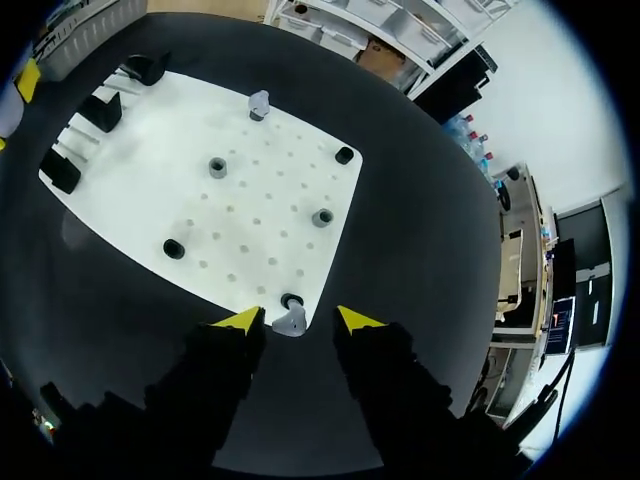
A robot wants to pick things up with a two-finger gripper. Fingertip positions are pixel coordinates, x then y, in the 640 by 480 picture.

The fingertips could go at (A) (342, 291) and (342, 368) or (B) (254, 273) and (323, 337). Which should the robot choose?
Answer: B

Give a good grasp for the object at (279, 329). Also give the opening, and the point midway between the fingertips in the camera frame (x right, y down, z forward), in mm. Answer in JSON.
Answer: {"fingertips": [[264, 292], [307, 330]], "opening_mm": 37, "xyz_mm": [-12, 49, 123]}

